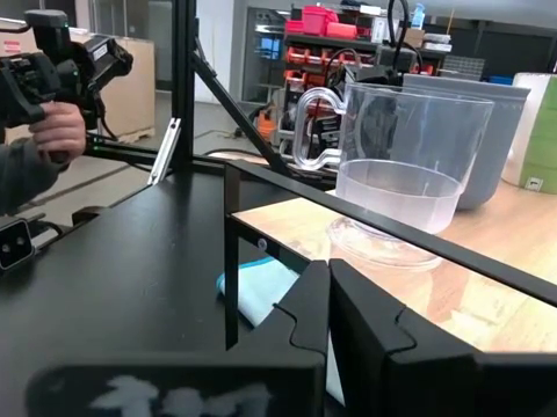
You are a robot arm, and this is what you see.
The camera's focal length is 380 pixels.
* **distance camera to the spot at (551,28):** 136.0 inches
* **closer one (the spot at (330,270), the spot at (507,23)):** the spot at (330,270)
* **farthest of the spot at (120,246) and the spot at (364,382):** the spot at (120,246)
* **far object the spot at (289,110) vs the spot at (143,251):** the spot at (289,110)
